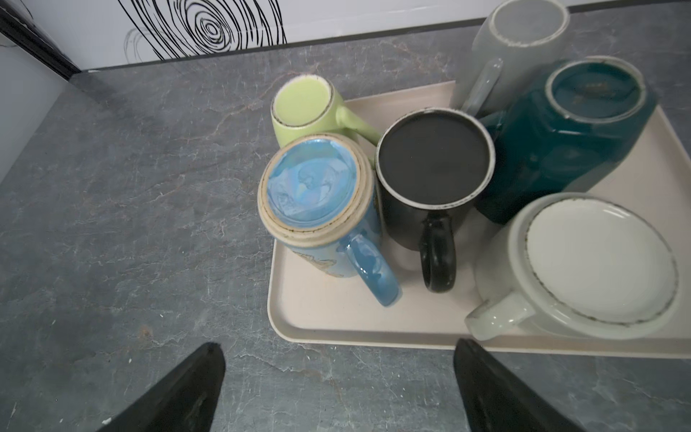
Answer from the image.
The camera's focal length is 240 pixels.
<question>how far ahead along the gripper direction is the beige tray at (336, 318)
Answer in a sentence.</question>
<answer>Counting only the direction the gripper points, the beige tray at (336, 318) is ahead of the jaw tips by 10.8 cm.</answer>
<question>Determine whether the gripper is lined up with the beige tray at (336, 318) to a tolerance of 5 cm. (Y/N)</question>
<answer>N</answer>
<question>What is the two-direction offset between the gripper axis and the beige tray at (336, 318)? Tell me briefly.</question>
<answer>Go 0.4 cm to the left and 10.3 cm down.</answer>
